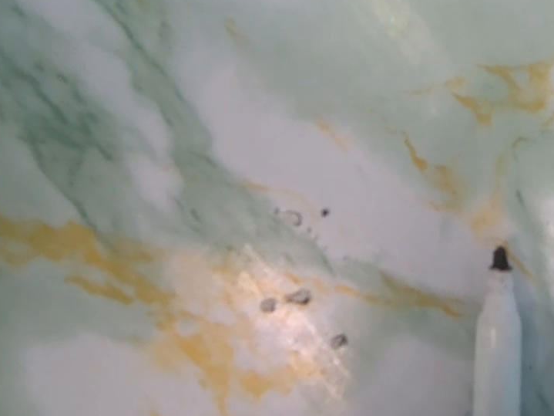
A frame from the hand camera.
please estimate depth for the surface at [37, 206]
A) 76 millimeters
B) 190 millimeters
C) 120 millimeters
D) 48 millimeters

C

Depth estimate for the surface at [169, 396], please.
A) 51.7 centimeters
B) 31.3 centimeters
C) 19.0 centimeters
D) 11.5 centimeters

D

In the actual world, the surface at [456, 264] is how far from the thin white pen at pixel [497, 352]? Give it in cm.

1.6 centimeters

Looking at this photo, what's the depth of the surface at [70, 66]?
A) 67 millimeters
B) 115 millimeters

B

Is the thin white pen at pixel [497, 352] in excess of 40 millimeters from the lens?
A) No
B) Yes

B

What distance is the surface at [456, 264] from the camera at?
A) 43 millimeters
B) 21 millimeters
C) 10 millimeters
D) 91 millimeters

D

